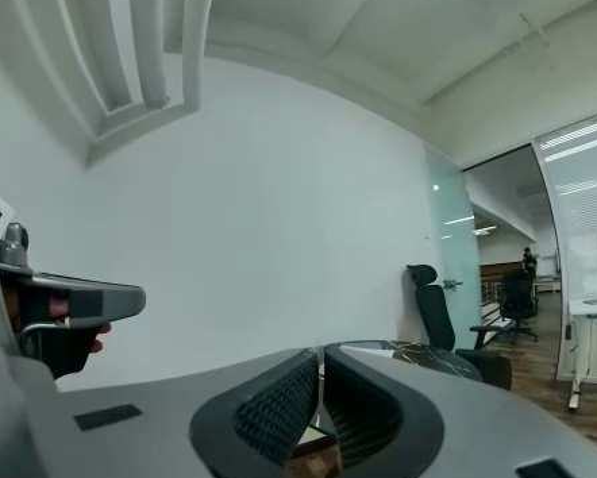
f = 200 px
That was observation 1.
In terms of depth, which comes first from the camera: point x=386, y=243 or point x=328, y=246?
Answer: point x=328, y=246
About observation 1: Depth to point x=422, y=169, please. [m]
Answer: 1.76
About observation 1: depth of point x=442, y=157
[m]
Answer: 1.93
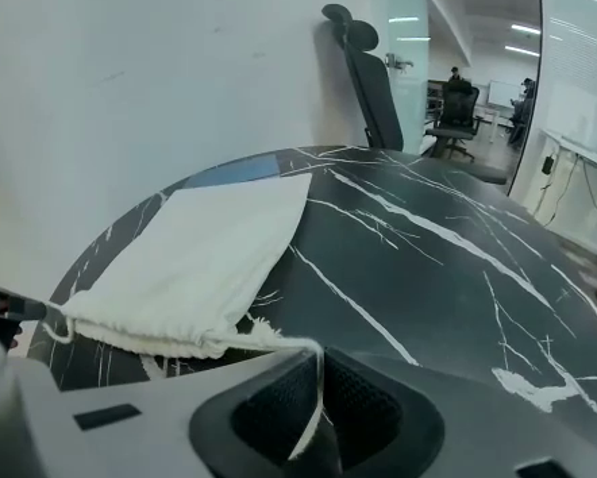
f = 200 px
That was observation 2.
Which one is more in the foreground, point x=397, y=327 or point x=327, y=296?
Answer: point x=397, y=327
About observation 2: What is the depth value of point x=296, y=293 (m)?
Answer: 0.17
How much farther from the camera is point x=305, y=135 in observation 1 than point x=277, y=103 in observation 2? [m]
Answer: 0.67
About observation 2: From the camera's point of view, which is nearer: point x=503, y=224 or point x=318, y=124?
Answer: point x=503, y=224
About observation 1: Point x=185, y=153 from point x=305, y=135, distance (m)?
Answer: 0.75
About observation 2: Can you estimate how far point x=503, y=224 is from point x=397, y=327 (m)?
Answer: 0.22
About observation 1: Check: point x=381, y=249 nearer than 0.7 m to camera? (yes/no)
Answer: no
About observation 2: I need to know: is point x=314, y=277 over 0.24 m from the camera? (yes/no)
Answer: no
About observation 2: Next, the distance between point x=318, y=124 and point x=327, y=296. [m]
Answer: 0.81
